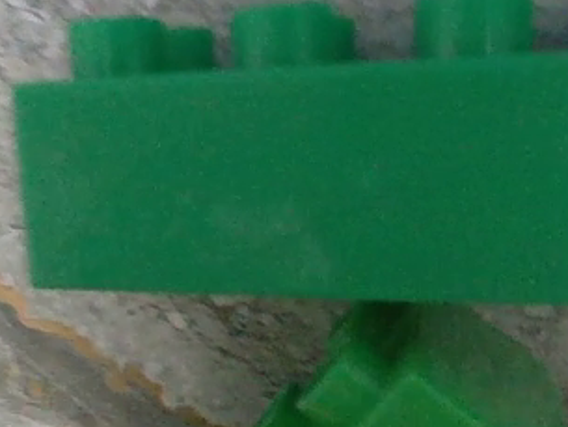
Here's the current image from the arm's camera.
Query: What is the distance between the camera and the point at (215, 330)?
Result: approximately 3.9 in
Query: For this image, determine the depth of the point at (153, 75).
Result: approximately 2.4 in
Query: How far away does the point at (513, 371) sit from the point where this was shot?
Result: approximately 3.1 in
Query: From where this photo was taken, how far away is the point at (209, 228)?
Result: approximately 2.4 in
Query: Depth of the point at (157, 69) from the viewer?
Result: approximately 2.6 in
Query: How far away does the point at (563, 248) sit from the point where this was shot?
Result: approximately 2.2 in
